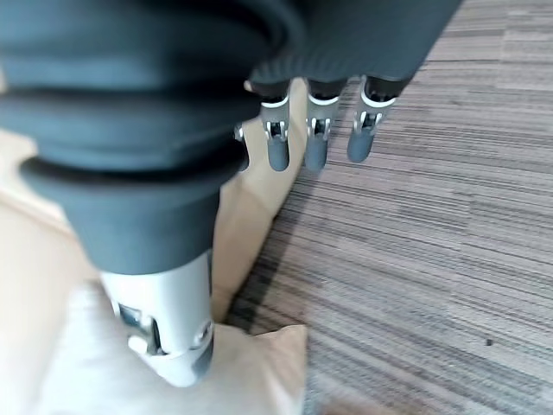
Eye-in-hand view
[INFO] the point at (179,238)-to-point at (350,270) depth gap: 50.3 centimeters
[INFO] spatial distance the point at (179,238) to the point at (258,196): 44.4 centimeters
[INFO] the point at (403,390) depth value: 45.9 centimeters
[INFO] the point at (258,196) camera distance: 51.0 centimeters
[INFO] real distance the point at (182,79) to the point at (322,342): 55.9 centimeters
